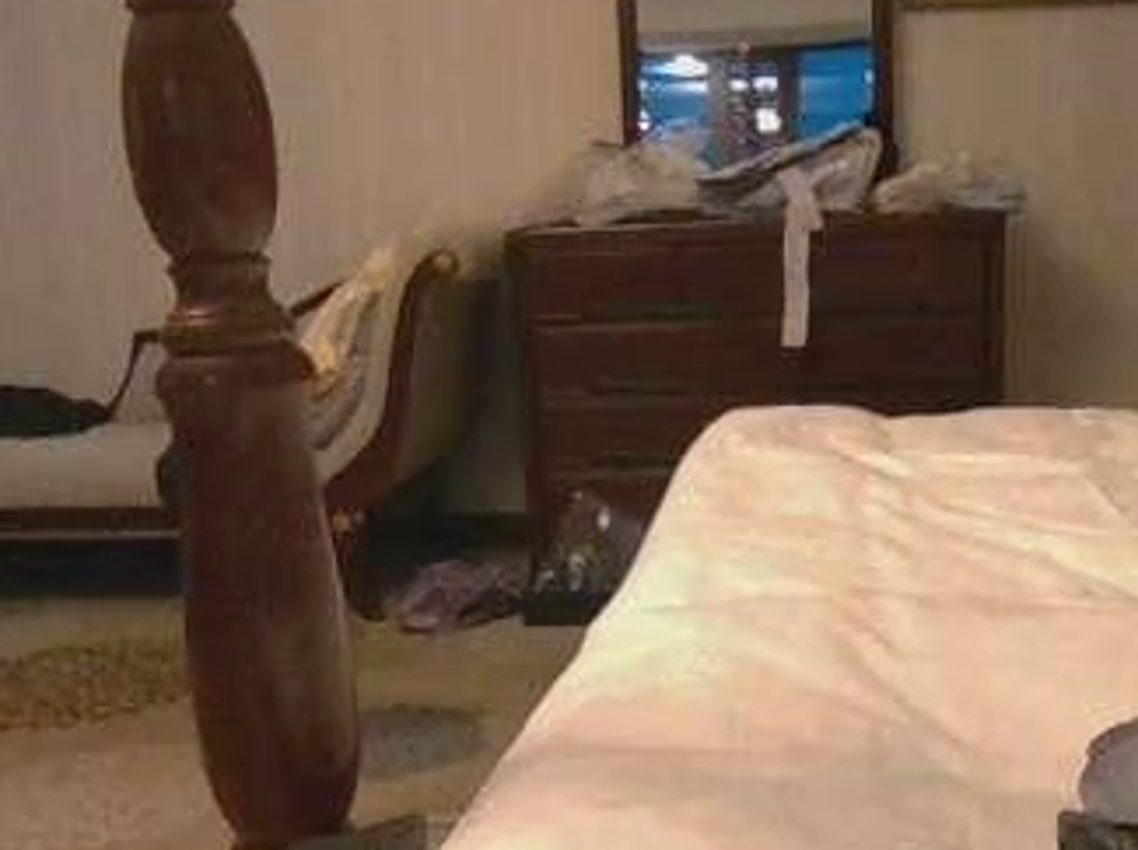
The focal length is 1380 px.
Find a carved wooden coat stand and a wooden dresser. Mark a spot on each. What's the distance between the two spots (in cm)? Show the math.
Carved wooden coat stand: at (264, 613), depth: about 80.9 cm
Wooden dresser: at (646, 323), depth: about 334.0 cm
Gap in the image plane: about 56.7 cm
Depth gap = 334.0 - 80.9 = 253.1 cm
Straight-line distance = sqrt(gap in the image plane^2 + depth gap^2) = sqrt(56.7^2 + 253.1^2) = 259.4 cm
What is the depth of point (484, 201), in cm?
383.3
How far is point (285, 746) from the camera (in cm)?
82.2
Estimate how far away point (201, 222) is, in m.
0.761
